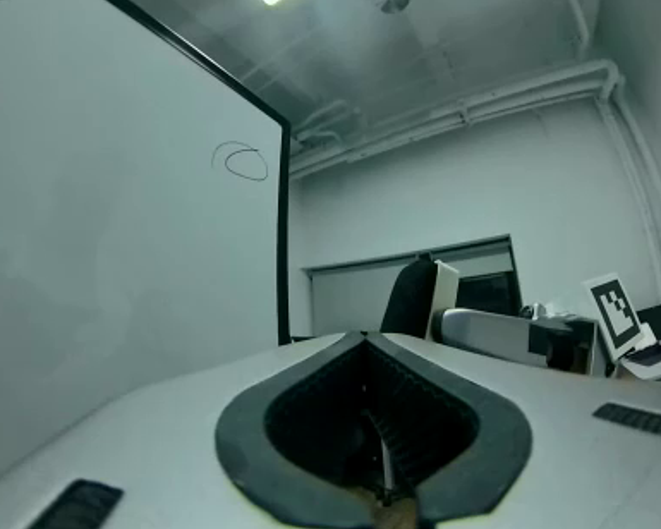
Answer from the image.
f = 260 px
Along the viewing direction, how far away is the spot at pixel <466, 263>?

218.9cm

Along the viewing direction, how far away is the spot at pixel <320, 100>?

221.3cm

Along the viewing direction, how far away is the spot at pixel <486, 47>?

140.0cm

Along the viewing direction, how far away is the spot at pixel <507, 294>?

199.0cm

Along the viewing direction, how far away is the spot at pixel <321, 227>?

309.9cm

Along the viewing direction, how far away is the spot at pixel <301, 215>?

324.4cm

